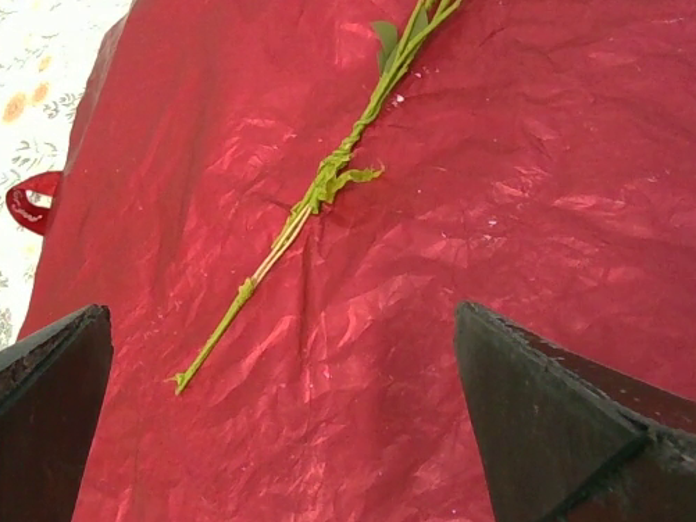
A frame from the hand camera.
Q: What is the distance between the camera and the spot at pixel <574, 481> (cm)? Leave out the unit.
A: 9.1
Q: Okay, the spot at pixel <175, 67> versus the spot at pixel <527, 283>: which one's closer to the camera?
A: spot at pixel <527, 283>
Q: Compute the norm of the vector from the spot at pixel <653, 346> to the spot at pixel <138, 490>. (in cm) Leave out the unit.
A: 28.1
